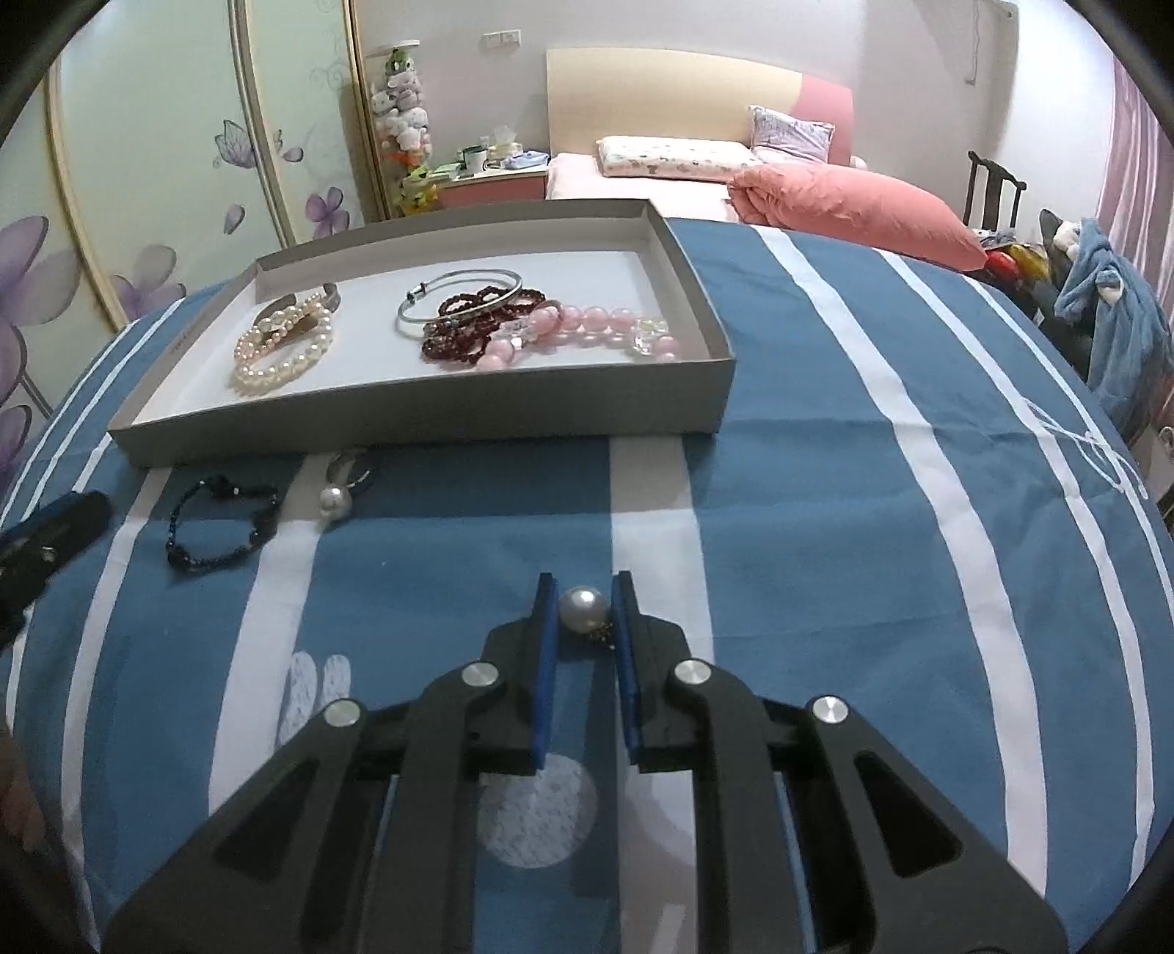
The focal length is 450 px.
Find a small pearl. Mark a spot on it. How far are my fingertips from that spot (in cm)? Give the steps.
Where the fingertips would meet: at (588, 603), depth ≈ 12.9 cm
Small pearl: at (585, 614), depth ≈ 11.5 cm
Forward = object depth - fingertip depth = 11.5 - 12.9 = -1.4 cm
Right of the fingertips ≈ -0.1 cm
Down from the fingertips ≈ -0.1 cm
Total distance = √(forward² + right² + down²) = √((-1.4)² + (-0.1)² + (-0.1)²) = 1.4 cm
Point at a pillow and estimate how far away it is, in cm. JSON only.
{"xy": [800, 137], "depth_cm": 141.9}
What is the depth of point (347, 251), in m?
0.278
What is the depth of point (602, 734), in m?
0.103
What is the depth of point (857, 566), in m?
0.129
